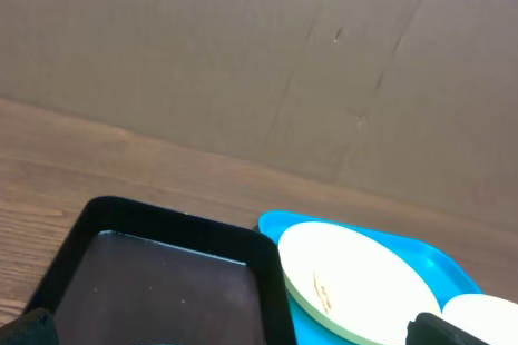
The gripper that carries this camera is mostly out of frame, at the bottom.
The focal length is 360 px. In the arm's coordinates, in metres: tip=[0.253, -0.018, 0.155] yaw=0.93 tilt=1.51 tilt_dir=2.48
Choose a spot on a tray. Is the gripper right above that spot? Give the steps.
Tray: at (163, 276)
Where the gripper would land: below the picture
Gap right in the picture ≈ -0.013 m
Gap up in the picture ≈ 0.188 m
Picture right, in the arm's axes = (cos(yaw), sin(yaw)) = (cos(0.93), sin(0.93)) = (0.598, 0.802)
Picture up, in the arm's axes = (-sin(yaw), cos(yaw)) = (-0.802, 0.598)
Move = gap right × picture right + gap up × picture up = -0.013 × (0.598, 0.802) + 0.188 × (-0.802, 0.598) = (-0.159, 0.102) m
New position = tip + move = (0.253, -0.018) + (-0.159, 0.102) = (0.094, 0.084) m
Length of the move = √((-0.159)² + 0.102²) = 0.189 m
Lined up (within 0.02 m)? 0.189 ≥ 0.02, so no
